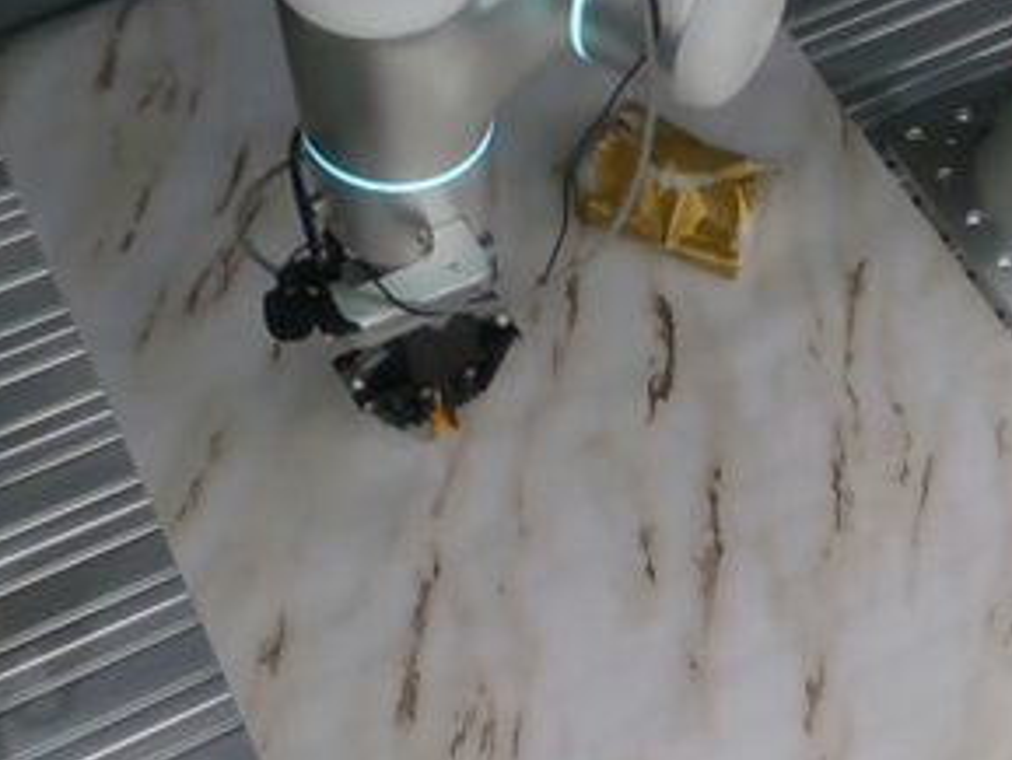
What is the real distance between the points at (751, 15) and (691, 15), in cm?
3.1
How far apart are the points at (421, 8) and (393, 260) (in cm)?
18.8
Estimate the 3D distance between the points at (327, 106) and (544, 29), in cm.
11.6
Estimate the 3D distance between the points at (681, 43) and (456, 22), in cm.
11.5
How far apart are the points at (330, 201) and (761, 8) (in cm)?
25.2
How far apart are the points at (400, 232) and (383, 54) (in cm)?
13.7
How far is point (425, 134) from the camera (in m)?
0.800
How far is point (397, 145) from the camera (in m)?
0.801
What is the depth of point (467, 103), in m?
0.803
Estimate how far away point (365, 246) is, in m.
0.882
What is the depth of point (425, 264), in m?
0.891
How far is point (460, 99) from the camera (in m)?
0.796
